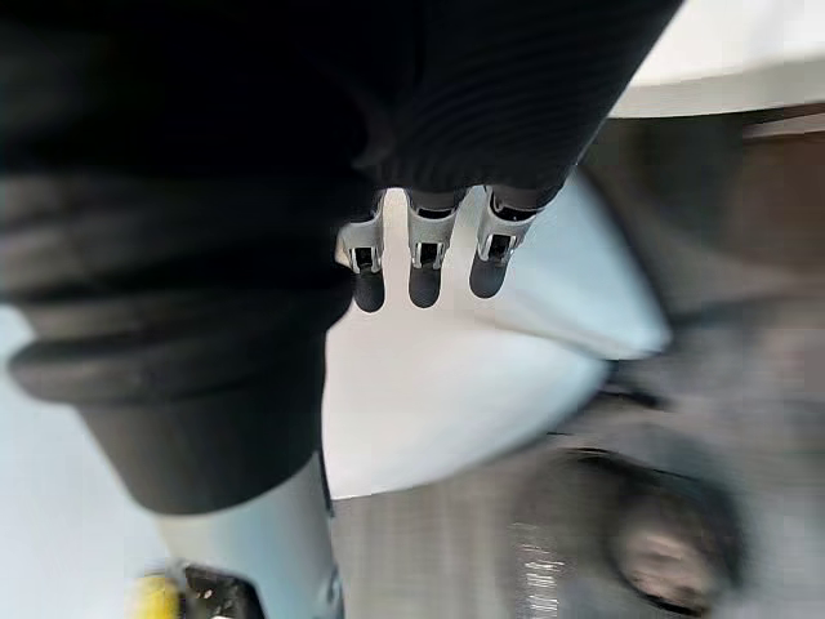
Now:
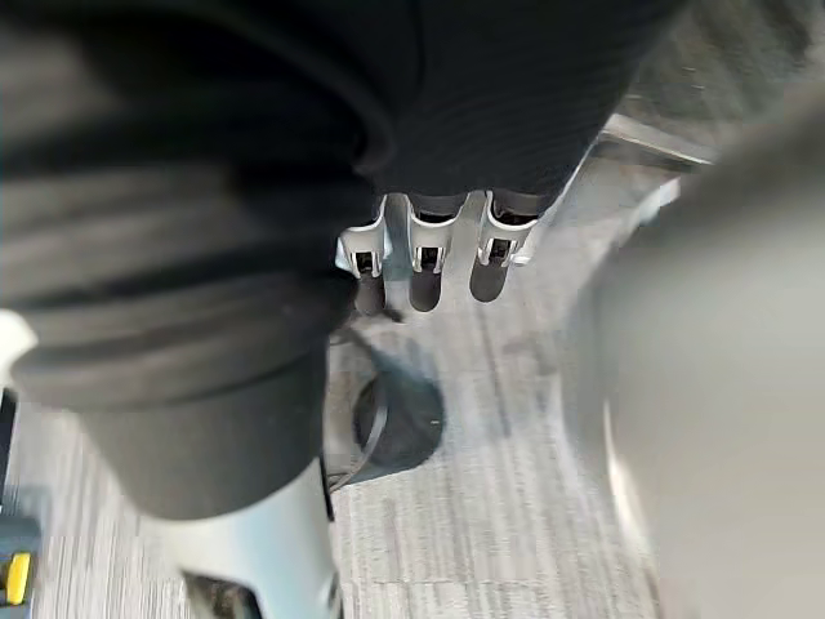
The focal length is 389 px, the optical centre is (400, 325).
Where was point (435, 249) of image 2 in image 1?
on the gripper
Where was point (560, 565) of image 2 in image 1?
out of view
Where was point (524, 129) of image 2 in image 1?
on the gripper
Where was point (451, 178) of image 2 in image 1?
on the gripper
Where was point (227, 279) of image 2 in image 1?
on the gripper
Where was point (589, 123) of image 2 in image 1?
on the gripper
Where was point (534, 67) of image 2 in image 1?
on the gripper
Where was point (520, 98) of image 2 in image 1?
on the gripper
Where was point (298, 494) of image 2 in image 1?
on the gripper
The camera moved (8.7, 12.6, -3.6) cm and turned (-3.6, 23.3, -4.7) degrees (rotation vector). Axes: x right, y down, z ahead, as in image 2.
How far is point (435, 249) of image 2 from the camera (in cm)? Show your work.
Same point in image 1: it moves with the camera, so can't triangulate
Depth ≈ 14.6 cm
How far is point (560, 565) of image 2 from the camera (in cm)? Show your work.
Same point in image 1: out of view, so can't triangulate
Depth ≈ 52.2 cm
